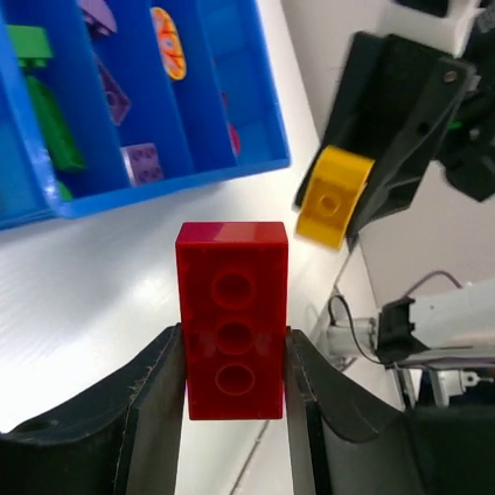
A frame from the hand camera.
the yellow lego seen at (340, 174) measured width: 3.3 centimetres
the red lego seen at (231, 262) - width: 3.1 centimetres
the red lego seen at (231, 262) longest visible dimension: 6.6 centimetres
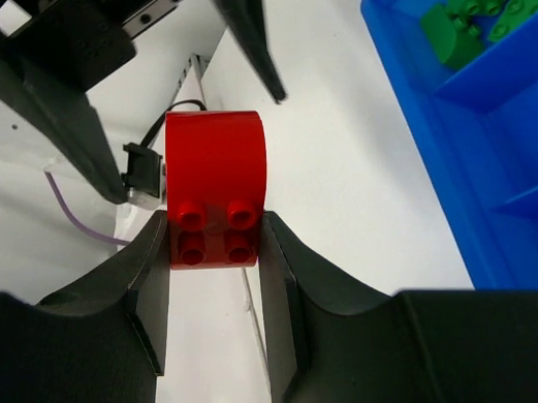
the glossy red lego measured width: 3.1 centimetres
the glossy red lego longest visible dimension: 5.2 centimetres
